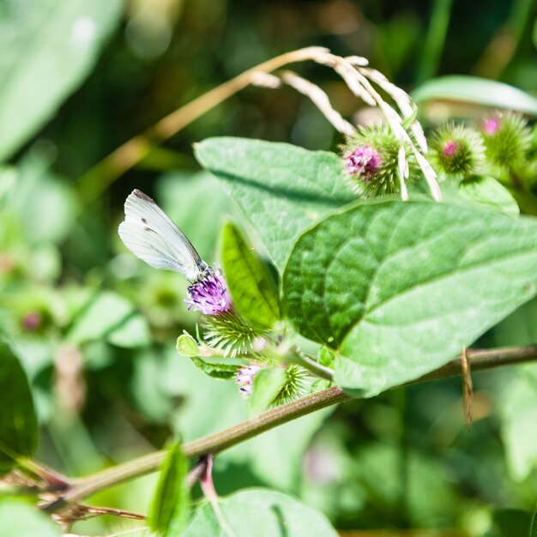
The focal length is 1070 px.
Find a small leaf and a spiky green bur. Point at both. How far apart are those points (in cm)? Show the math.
Small leaf: pixel (277, 187), depth ≈ 30.8 cm
Spiky green bur: pixel (376, 161), depth ≈ 29.5 cm
Gap in the image plane ≈ 2.8 cm
Depth gap = 30.8 − 29.5 = 1.3 cm
Straight-line distance = √(gap in the image plane² + depth gap²) = √(2.8² + 1.3²) = 3.1 cm
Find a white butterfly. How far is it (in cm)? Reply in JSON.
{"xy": [158, 238], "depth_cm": 28.1}
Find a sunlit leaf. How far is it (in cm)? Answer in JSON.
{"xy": [260, 516], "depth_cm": 28.8}
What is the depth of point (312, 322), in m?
0.270
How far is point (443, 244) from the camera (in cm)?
25.4
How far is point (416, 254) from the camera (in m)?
0.257
